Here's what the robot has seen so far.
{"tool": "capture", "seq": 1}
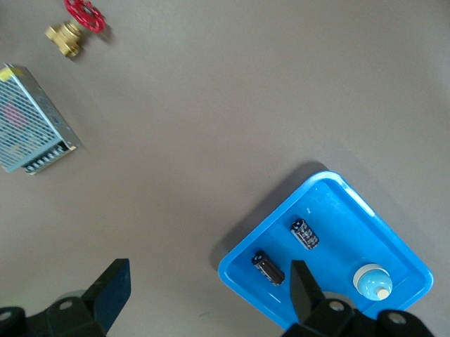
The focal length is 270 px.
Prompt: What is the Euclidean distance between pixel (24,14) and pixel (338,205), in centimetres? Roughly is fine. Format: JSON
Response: {"value_cm": 55}

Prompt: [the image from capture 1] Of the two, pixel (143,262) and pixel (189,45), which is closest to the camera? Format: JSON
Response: {"value": "pixel (189,45)"}

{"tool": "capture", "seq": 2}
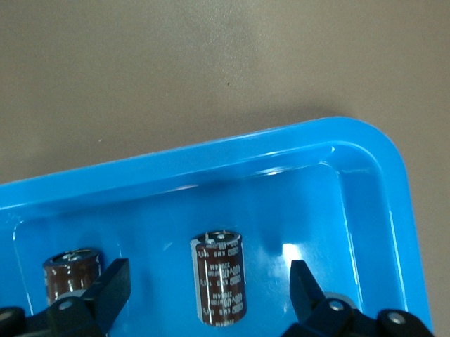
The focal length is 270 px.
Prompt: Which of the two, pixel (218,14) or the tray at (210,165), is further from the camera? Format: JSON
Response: {"value": "pixel (218,14)"}

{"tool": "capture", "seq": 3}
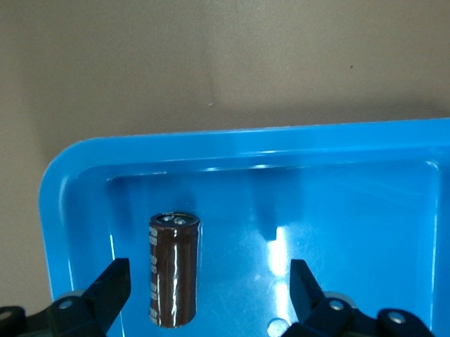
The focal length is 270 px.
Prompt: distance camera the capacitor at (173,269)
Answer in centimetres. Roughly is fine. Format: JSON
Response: {"value_cm": 15}

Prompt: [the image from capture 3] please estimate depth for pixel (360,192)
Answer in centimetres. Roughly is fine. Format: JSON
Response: {"value_cm": 18}

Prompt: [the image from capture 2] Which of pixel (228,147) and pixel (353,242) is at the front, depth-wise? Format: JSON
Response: {"value": "pixel (228,147)"}

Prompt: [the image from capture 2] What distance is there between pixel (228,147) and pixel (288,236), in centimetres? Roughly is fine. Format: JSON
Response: {"value_cm": 7}

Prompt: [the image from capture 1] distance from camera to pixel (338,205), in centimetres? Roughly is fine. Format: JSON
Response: {"value_cm": 47}

